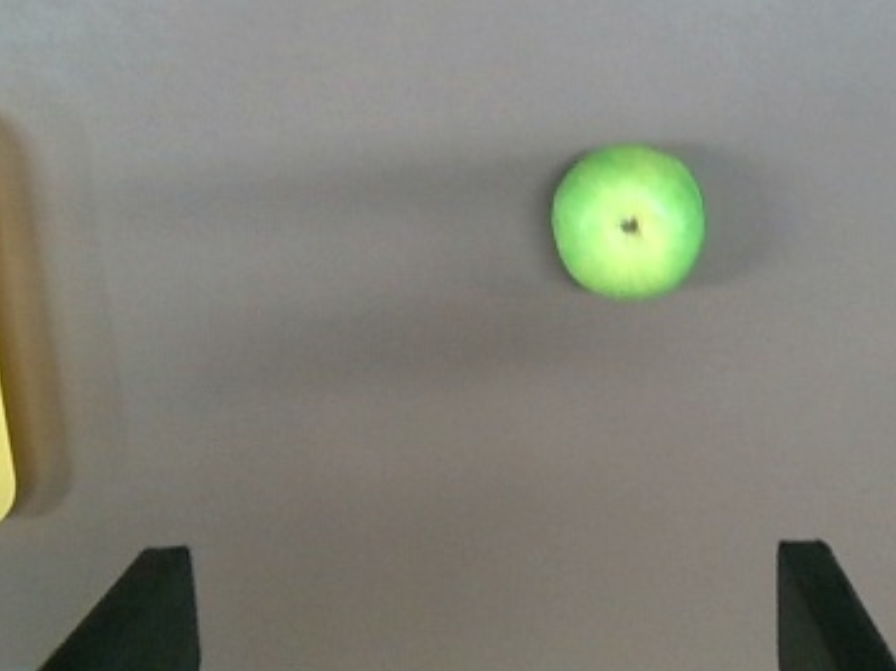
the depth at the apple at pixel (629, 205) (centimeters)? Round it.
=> 48 cm.
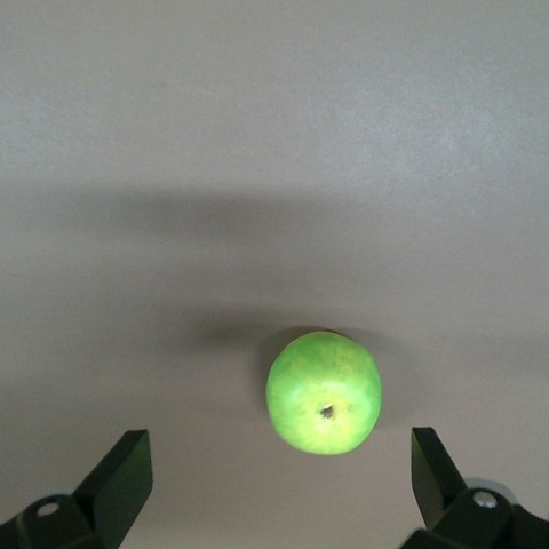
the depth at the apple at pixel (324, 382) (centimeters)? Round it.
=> 27 cm.
